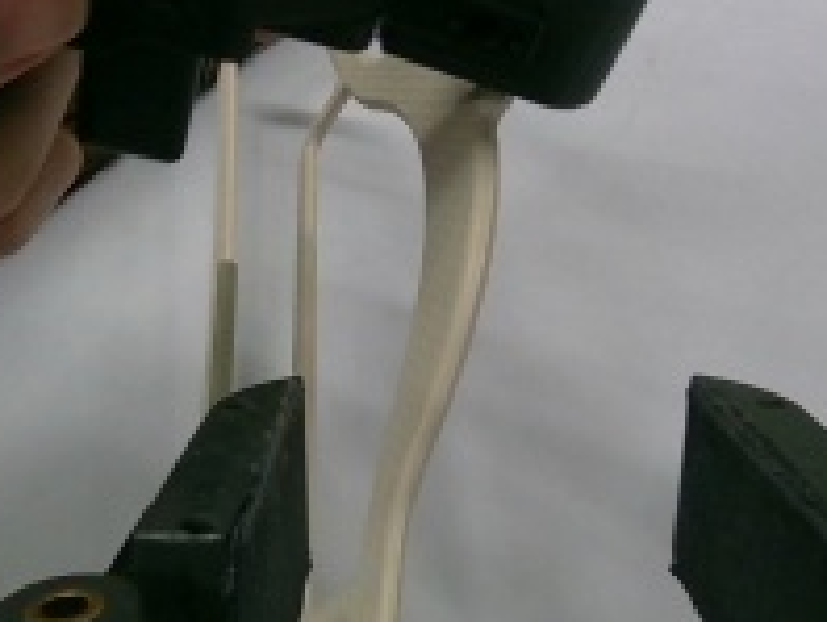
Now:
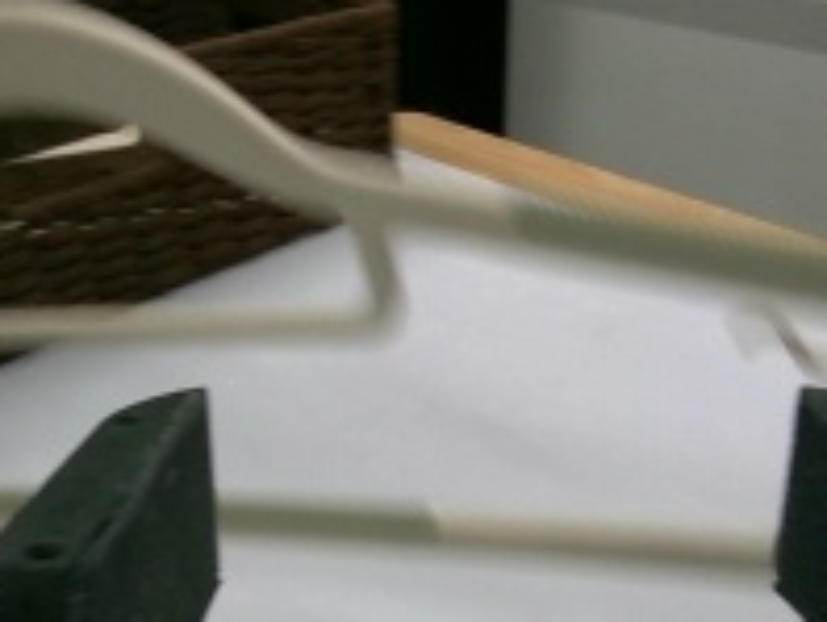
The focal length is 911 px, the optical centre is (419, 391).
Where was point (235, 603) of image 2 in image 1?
hidden
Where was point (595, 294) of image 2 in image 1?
hidden
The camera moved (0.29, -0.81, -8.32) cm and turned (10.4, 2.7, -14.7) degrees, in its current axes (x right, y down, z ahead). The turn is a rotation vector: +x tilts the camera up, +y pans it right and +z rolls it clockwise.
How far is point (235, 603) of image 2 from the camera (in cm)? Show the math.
In image 1: hidden, so can't triangulate
Estimated depth ~ 30.9 cm
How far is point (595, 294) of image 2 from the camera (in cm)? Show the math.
In image 1: hidden, so can't triangulate
Estimated depth ~ 46.0 cm
